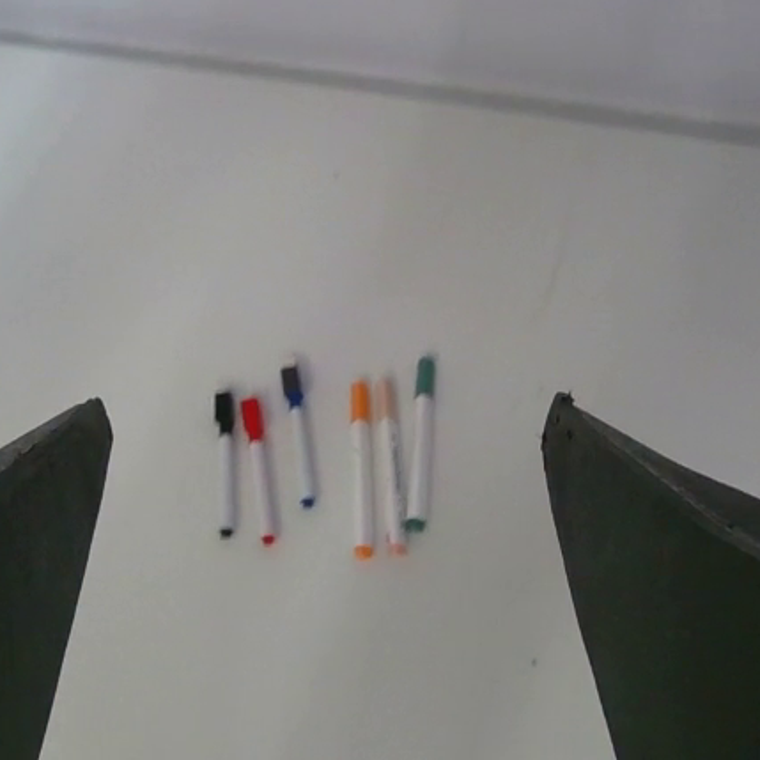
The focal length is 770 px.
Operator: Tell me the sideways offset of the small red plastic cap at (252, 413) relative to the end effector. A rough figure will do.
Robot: Left: 6 cm.
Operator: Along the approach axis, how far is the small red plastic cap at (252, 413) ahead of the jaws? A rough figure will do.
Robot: 22 cm.
